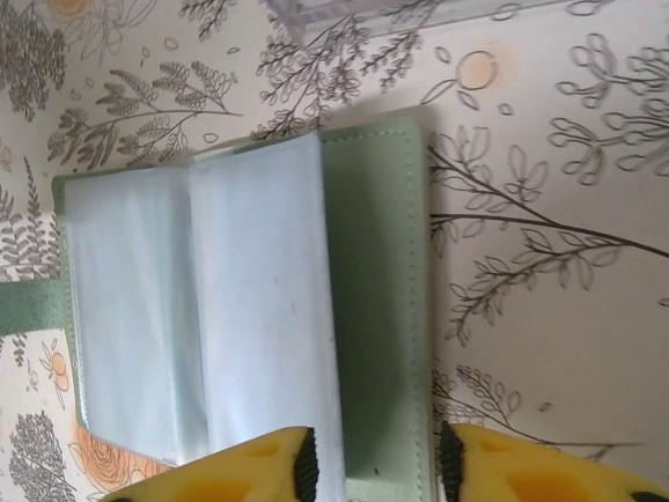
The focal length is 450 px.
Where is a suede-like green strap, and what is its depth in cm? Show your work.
Pixel: (31, 303)
Opposite edges: (31, 281), (31, 331)
Apparent size = 331 − 281 = 50 px
Actual size ≈ 2.0 cm
Distance from the camera = focal length × actual size / apparent size = 450 × 2.0 / 50 = 18.0 cm
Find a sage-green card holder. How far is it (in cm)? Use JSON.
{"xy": [374, 170], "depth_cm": 11.7}
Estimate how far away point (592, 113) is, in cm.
9.3
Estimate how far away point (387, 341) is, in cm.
11.9
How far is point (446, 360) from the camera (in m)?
0.113
